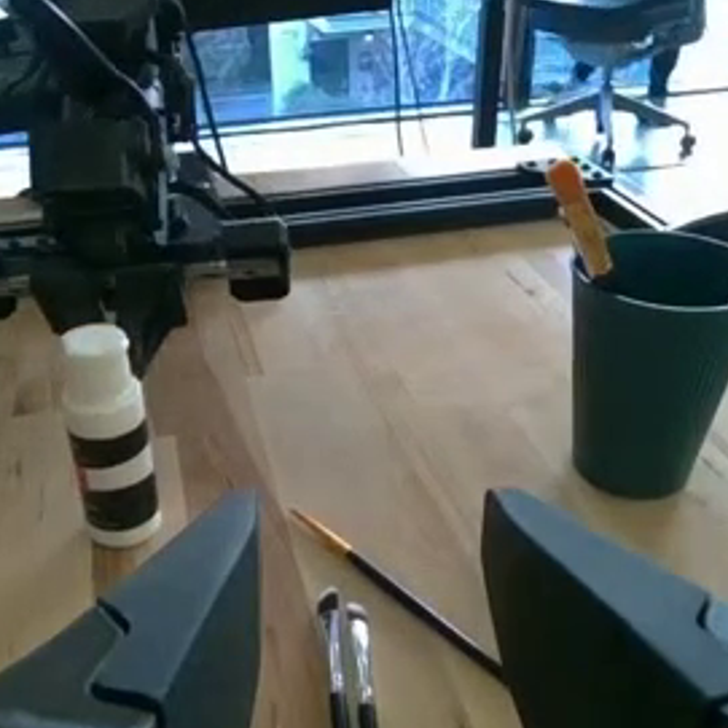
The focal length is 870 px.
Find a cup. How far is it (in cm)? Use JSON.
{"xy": [662, 369], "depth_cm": 36.2}
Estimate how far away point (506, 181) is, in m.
0.736
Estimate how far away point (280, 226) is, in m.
0.430
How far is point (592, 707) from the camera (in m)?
0.075
